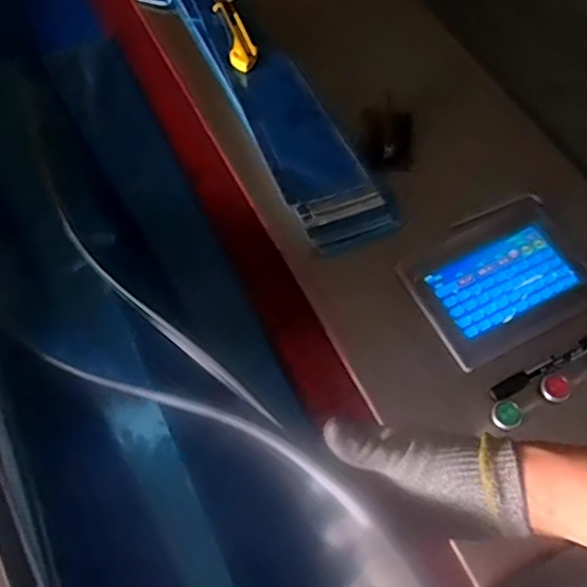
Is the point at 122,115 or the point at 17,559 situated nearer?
the point at 17,559

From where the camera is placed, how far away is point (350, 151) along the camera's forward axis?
72.1cm

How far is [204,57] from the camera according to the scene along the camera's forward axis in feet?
2.799

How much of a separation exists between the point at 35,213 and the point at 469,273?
0.515 m

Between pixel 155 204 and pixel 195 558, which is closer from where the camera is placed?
pixel 195 558

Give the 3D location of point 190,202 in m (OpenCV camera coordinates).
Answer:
(-0.125, -0.111, 0.733)

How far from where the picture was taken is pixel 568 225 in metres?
0.693

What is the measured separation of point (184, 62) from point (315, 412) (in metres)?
0.540

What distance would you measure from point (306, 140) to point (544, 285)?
327 mm

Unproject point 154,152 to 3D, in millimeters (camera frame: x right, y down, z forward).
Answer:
(-177, -180, 765)

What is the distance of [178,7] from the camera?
892 millimetres

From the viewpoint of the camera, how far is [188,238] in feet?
2.302

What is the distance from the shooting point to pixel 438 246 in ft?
2.273

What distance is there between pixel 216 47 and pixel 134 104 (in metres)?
0.139

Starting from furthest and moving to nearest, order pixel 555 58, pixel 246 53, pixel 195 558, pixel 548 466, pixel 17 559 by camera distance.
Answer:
pixel 555 58, pixel 246 53, pixel 195 558, pixel 17 559, pixel 548 466

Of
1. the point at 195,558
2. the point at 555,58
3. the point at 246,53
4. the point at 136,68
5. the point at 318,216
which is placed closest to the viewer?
the point at 195,558

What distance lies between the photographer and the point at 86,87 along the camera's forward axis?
83.3 cm

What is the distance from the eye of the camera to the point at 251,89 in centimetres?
78.4

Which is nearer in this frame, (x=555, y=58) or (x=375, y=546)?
(x=375, y=546)

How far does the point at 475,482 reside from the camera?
0.367m

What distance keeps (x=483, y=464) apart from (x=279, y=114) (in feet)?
1.750

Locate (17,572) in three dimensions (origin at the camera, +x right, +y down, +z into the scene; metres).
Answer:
(-0.218, 0.220, 0.481)

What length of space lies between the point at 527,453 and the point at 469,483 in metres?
0.040
